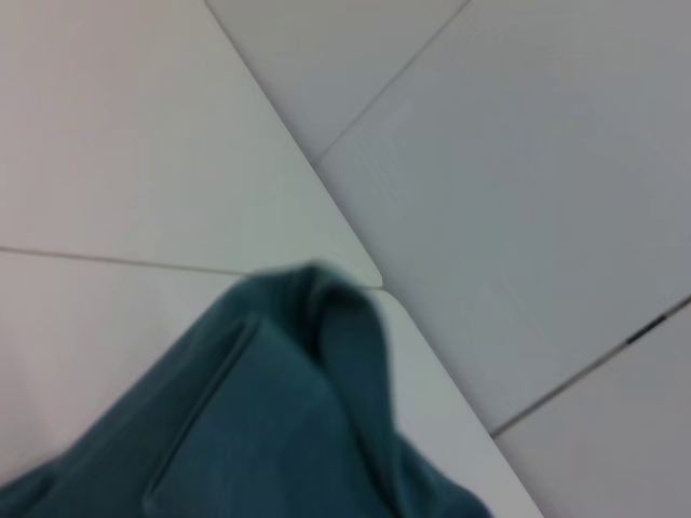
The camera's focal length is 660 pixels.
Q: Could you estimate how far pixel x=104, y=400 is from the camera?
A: approximately 13.7 inches
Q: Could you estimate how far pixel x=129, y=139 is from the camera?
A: approximately 21.6 inches
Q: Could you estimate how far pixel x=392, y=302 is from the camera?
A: approximately 28.3 inches
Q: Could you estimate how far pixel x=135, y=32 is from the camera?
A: approximately 28.1 inches
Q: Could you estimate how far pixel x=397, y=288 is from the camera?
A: approximately 29.9 inches
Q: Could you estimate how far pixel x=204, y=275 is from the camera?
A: approximately 19.5 inches
